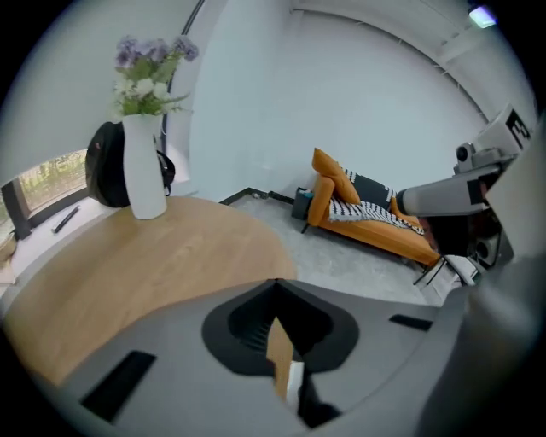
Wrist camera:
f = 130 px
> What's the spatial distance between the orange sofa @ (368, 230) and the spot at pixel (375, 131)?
It's about 44.7 in.
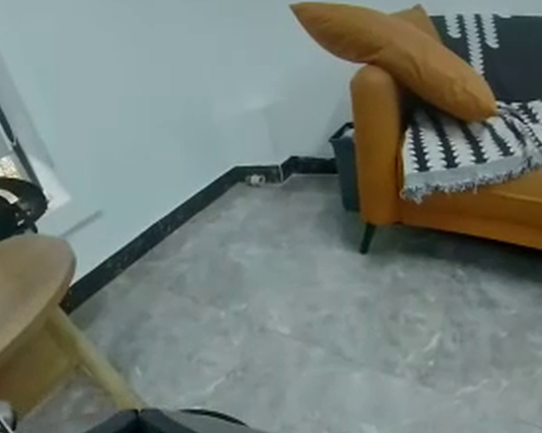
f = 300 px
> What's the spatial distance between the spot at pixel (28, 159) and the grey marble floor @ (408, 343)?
It's about 53.0 in.
